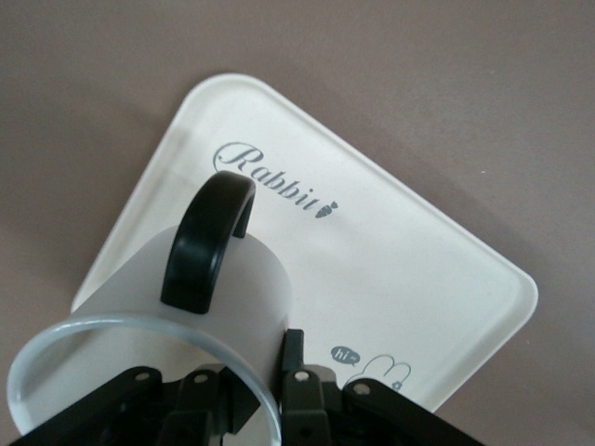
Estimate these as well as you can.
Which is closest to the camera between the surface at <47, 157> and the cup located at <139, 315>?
cup located at <139, 315>
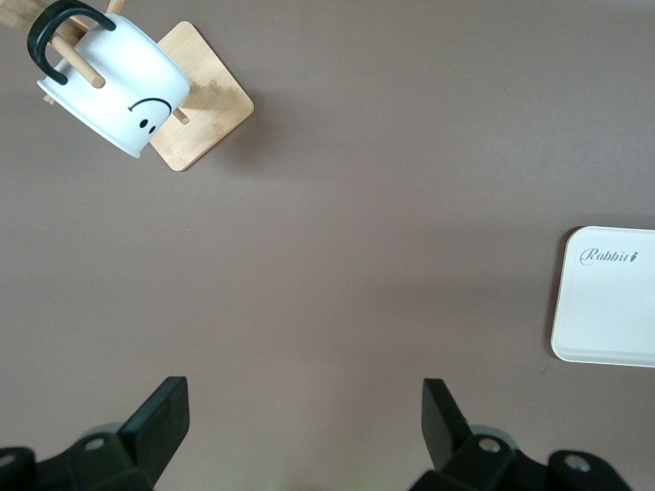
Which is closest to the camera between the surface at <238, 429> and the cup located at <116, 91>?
cup located at <116, 91>
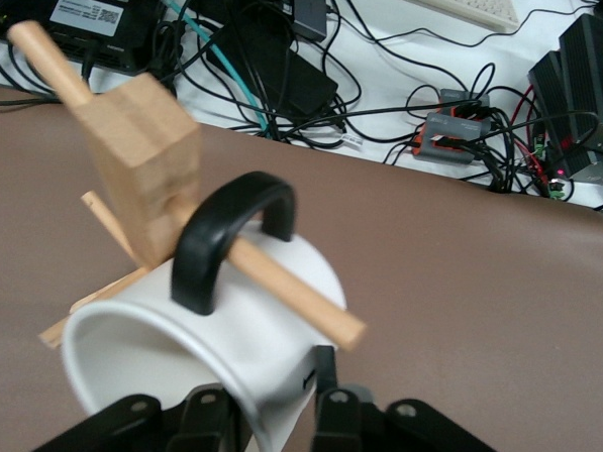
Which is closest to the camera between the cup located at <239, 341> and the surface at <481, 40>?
cup located at <239, 341>
